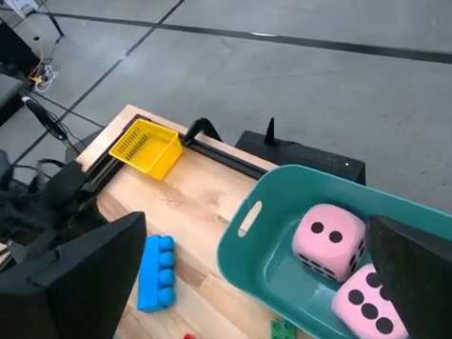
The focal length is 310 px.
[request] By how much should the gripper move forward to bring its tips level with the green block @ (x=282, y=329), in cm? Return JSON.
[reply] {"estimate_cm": 22.8}
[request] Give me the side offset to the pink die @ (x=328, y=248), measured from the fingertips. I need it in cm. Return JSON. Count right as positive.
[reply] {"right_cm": 11.9}
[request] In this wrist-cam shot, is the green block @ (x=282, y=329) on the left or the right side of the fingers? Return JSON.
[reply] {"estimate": "right"}
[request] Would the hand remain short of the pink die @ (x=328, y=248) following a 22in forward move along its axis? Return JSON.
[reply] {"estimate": false}
